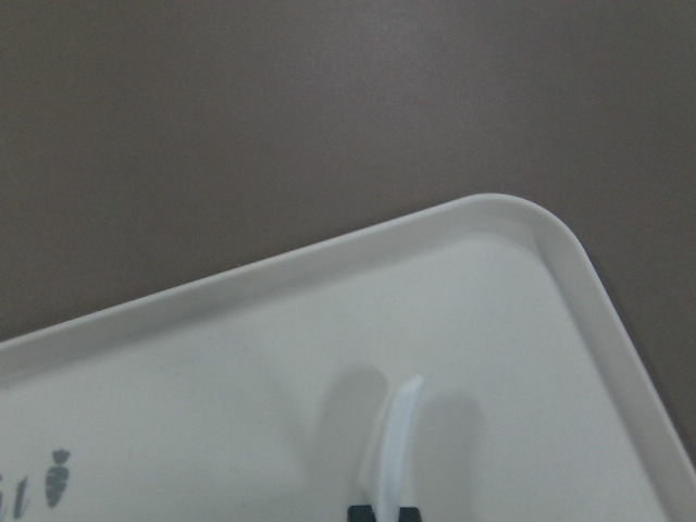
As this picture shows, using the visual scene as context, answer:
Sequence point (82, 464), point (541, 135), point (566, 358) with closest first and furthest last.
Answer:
1. point (82, 464)
2. point (566, 358)
3. point (541, 135)

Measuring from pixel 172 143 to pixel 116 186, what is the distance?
2.7 cm

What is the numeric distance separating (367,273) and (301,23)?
116 mm

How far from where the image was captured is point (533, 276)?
19.3 centimetres

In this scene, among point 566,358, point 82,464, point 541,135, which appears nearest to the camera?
point 82,464

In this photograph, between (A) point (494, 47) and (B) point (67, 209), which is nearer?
(B) point (67, 209)

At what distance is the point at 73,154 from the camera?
0.19 m

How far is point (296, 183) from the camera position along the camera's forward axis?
7.79 inches

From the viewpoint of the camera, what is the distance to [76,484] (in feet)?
0.52

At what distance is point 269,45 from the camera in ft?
0.71

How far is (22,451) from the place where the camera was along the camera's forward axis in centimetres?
16.1

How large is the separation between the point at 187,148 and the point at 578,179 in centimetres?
15.9

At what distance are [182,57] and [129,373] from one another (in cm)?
13.0

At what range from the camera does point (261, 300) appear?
181mm

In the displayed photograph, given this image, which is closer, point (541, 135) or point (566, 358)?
point (566, 358)

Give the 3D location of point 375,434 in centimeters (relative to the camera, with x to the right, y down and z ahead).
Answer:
(0.9, 5.8, 17.2)

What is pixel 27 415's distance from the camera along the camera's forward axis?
0.538 ft

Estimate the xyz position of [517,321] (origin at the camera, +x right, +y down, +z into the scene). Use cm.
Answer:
(6.3, 2.1, 18.8)

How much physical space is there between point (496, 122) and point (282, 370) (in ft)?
0.44

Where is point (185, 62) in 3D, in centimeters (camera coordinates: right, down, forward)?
(-6.8, -8.4, 21.0)

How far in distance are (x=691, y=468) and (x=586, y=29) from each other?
0.617 ft

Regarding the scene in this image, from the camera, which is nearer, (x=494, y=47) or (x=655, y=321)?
(x=655, y=321)

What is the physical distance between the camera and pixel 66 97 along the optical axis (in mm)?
201
